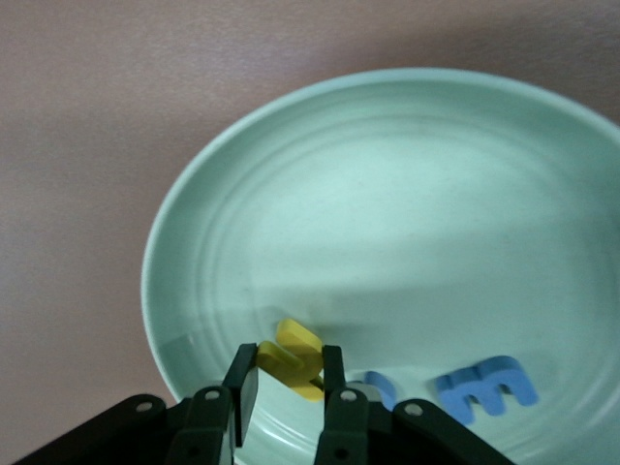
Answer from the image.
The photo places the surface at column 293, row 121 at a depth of 4.8 inches.
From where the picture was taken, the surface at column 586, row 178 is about 4.6 inches away.
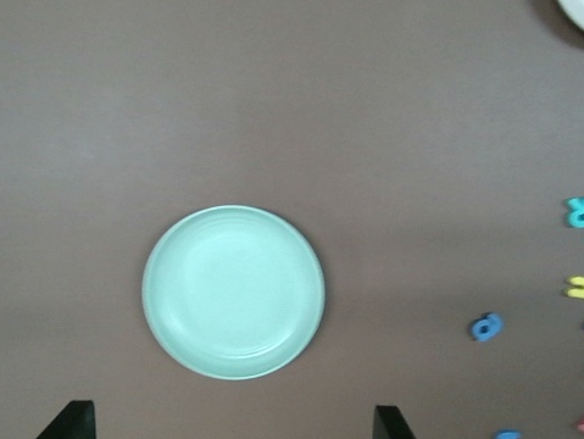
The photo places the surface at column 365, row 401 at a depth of 22.2 inches.
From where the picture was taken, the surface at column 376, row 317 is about 21.8 inches away.
